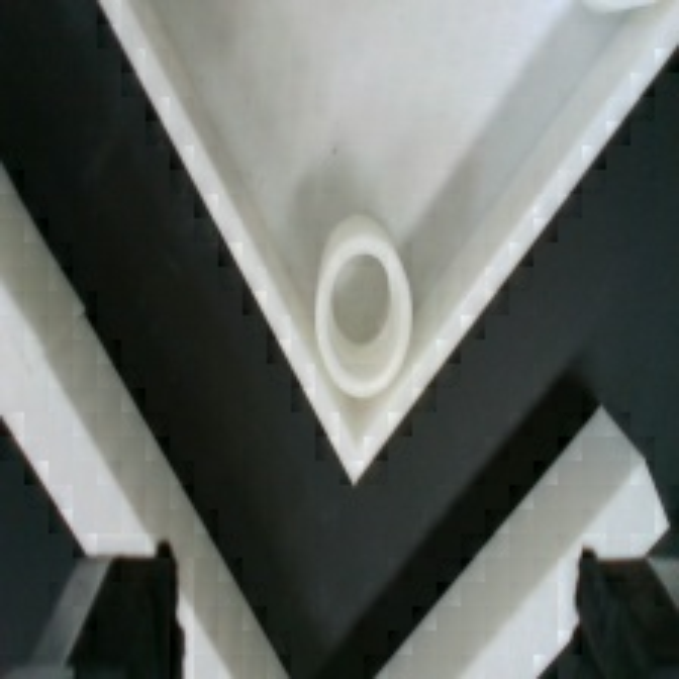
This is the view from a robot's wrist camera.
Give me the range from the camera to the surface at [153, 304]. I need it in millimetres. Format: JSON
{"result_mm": 208}

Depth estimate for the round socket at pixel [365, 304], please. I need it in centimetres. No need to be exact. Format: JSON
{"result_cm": 21}

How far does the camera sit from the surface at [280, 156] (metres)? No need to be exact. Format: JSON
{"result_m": 0.20}

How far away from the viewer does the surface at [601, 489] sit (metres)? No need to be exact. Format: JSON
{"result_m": 0.21}

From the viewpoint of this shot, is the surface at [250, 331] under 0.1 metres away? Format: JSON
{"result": false}

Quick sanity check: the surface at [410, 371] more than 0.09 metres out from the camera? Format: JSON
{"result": true}

